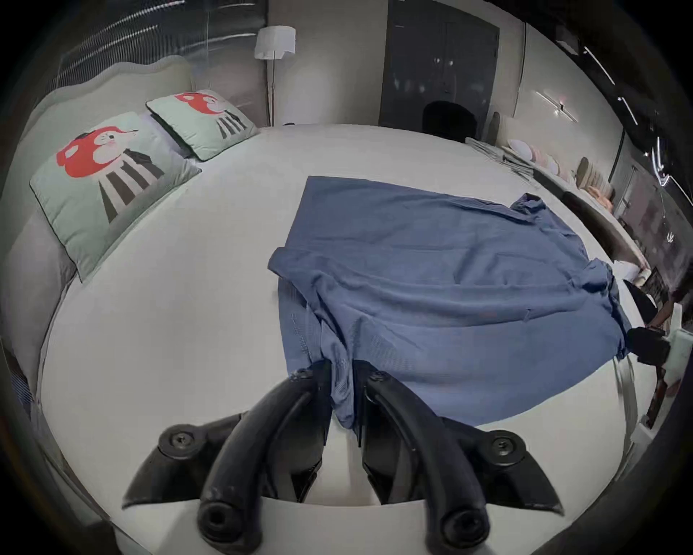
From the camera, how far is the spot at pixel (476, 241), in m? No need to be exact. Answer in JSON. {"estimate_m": 0.24}
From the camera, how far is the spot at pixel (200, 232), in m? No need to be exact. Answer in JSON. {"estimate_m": 0.24}
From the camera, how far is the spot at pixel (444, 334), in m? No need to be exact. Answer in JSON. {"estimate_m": 0.15}
